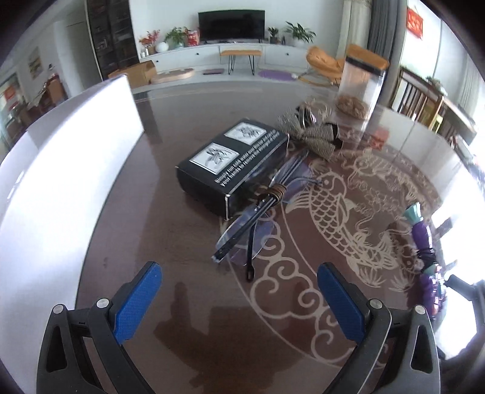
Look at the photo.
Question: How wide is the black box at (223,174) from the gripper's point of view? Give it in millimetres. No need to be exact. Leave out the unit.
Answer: 58

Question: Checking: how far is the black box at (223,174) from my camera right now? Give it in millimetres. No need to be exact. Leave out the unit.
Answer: 140

